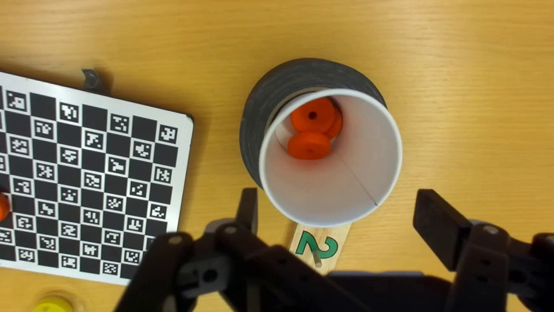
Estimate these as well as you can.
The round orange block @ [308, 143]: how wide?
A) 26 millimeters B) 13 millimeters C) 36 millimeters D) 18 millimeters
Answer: C
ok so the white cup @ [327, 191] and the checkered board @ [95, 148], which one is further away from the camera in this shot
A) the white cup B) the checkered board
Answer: B
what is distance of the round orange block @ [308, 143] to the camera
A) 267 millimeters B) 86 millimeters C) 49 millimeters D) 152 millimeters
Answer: A
